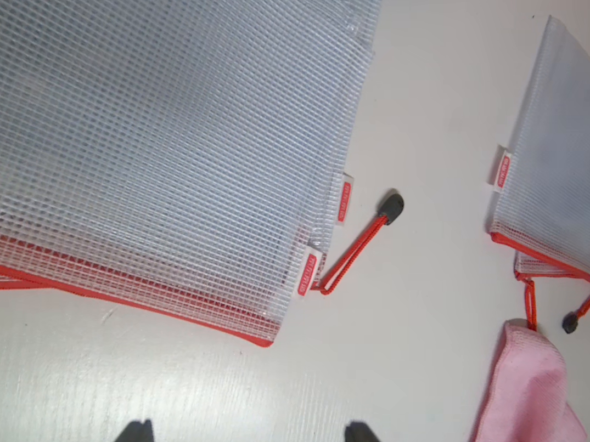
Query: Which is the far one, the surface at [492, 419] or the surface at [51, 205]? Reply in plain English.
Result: That would be the surface at [492, 419].
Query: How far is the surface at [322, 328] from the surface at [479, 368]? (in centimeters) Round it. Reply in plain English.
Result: Roughly 18 cm in a straight line.
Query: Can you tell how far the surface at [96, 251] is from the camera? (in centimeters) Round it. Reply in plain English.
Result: It's roughly 16 cm from the lens.
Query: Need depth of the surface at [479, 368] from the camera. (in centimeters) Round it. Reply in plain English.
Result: It's 35 cm away.
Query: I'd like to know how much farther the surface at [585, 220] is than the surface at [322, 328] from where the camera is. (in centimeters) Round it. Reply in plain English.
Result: Something like 15 cm.
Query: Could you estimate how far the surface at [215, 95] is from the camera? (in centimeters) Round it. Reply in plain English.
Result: It's 19 cm away.
